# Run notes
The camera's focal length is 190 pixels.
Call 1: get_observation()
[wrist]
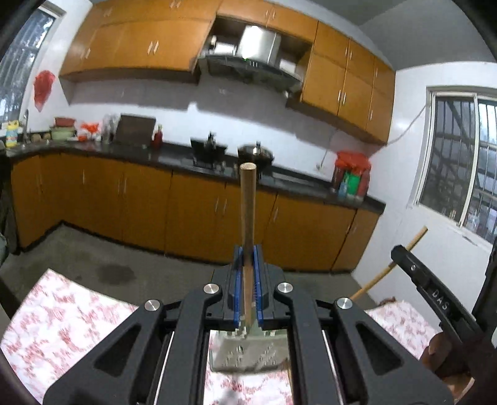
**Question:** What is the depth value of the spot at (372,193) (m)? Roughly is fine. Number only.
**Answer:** 1.8

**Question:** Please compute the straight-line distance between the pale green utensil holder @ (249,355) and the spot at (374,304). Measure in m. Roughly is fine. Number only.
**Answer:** 1.8

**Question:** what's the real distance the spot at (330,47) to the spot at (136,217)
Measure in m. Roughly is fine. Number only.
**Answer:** 2.3

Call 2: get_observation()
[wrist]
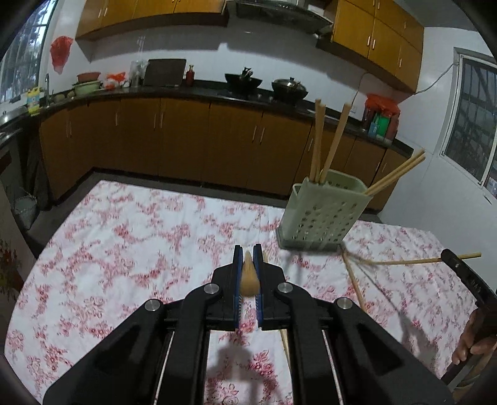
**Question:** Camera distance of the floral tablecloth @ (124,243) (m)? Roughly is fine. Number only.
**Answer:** 0.3

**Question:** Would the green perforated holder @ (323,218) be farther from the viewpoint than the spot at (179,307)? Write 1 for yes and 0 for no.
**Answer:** 1

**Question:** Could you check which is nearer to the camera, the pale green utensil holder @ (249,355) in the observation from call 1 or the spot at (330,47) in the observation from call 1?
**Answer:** pale green utensil holder @ (249,355) in the observation from call 1

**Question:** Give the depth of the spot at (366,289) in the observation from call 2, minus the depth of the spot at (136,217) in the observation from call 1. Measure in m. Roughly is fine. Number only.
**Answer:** -1.0

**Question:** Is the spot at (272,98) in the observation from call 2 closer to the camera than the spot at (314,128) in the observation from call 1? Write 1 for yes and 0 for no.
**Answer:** 1

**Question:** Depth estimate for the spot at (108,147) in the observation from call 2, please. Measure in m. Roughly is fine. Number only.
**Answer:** 1.3

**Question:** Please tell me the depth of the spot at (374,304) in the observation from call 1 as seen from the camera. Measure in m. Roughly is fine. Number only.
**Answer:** 1.4

